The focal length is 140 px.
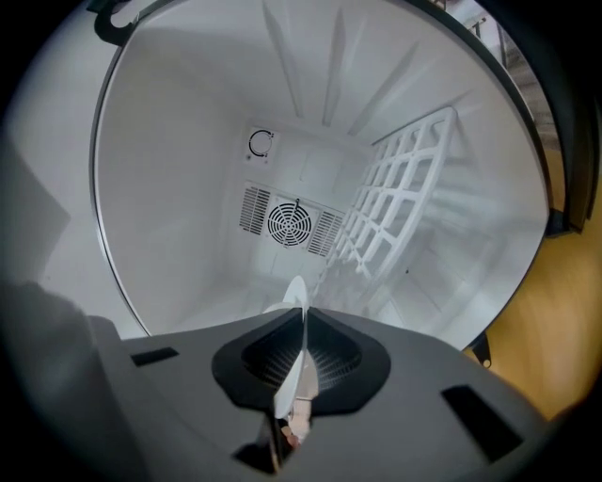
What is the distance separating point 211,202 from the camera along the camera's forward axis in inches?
8.23

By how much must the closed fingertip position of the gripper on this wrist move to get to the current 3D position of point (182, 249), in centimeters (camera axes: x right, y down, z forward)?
(-17.0, -3.8, 6.3)

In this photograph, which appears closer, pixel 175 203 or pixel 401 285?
pixel 175 203

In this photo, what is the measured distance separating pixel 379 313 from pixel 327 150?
1.133ft

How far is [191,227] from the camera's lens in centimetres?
17.6

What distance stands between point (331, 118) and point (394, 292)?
12.92 inches

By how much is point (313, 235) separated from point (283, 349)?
0.672ft

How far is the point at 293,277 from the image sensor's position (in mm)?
308

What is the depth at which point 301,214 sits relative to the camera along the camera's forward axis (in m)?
0.242

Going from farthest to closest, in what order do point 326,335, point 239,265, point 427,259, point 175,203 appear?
1. point 239,265
2. point 427,259
3. point 175,203
4. point 326,335

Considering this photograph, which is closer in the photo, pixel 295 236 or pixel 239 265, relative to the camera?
pixel 295 236

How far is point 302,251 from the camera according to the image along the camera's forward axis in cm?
28.3

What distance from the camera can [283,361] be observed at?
80mm

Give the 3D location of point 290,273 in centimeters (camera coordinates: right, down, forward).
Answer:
(-3.2, 7.4, 30.5)

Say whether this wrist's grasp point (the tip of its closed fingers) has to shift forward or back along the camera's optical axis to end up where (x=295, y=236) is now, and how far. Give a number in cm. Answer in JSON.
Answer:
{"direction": "forward", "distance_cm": 15.5}

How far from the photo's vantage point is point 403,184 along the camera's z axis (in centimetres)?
9.7

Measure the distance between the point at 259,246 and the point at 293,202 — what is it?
116 mm

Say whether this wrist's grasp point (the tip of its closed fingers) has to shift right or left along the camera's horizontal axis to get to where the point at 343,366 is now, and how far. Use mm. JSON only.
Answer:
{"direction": "right", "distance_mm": 29}

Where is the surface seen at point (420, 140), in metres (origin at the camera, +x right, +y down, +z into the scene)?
(0.093, -0.079, 0.081)

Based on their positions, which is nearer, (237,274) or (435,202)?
(435,202)

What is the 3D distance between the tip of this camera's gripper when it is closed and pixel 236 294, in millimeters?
232

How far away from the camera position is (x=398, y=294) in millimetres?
250

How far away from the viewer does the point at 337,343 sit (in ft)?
0.231

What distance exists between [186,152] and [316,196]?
196 millimetres

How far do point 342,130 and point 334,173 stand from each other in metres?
0.069

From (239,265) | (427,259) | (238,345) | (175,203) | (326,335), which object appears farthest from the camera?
(239,265)

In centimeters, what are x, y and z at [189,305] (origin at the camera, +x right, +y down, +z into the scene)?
(-20.5, 11.7, 19.9)
